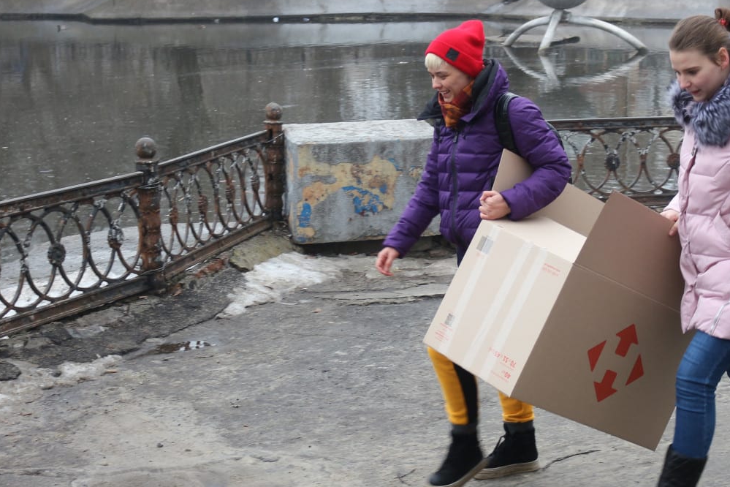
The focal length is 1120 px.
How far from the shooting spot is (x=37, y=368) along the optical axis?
5.11 metres

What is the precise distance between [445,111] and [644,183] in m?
6.02

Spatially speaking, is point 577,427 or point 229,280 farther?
point 229,280

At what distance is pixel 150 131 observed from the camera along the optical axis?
53.8 ft

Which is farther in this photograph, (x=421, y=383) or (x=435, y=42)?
(x=421, y=383)

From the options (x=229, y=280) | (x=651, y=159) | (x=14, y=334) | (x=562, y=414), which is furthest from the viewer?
(x=651, y=159)

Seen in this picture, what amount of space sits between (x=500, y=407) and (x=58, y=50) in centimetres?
2626

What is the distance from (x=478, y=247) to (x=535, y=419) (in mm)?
1283

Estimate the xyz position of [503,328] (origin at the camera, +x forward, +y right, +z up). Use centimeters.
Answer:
(324, 40, -25)

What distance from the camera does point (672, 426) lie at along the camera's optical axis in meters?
4.47

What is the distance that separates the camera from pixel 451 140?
3.60 meters

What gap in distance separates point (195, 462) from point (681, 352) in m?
1.81

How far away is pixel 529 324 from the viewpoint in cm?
317

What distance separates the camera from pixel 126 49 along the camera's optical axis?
94.5 feet

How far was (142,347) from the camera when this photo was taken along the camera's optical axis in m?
5.47

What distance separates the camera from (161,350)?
214 inches

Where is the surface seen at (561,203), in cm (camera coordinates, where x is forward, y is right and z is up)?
(354, 63, 13)

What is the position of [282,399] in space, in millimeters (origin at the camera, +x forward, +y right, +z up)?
(4771, -345, -655)

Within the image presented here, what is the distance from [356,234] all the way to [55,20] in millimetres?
33176

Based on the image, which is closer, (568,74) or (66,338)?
(66,338)

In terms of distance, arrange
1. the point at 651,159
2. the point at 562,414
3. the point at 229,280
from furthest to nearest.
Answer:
the point at 651,159, the point at 229,280, the point at 562,414

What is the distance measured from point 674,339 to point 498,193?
0.69 meters

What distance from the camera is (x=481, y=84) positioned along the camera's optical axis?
3.48 m
